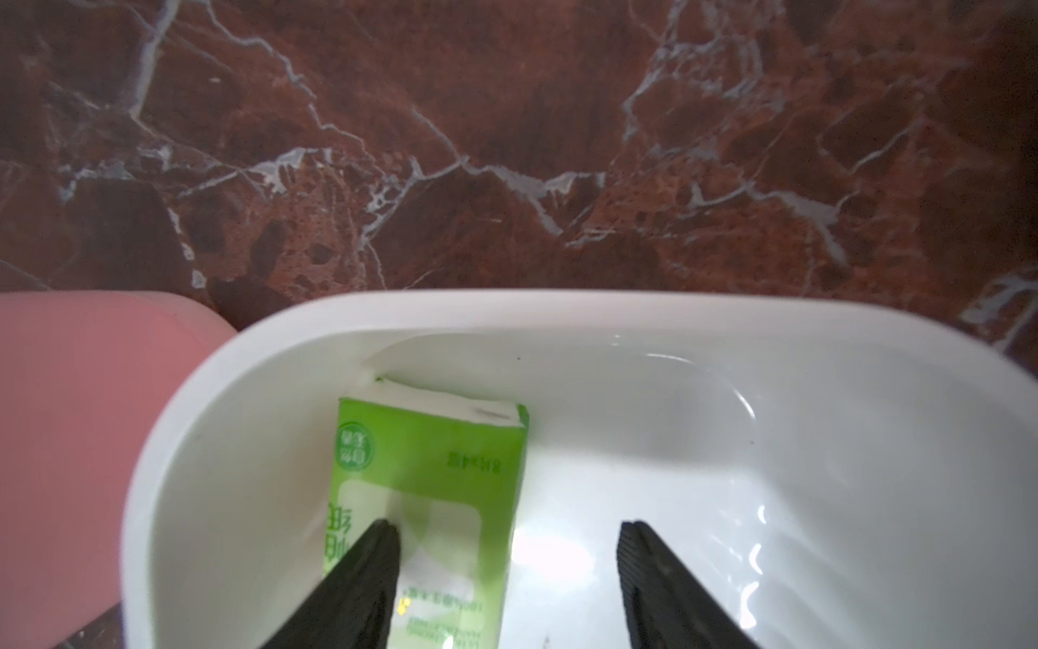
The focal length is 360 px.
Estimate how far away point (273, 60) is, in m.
0.119
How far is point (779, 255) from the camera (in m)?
0.114
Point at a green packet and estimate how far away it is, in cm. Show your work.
Position in the image: (430, 451)
Edges: (329, 507), (512, 529)
Apparent size = √((512 - 329)² + (529 - 507)²) = 184 px
Real size ≈ 4.9 cm
Depth = focal length × real size / apparent size = 360 × 4.9 / 184 = 9.6 cm
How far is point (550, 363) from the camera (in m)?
0.116
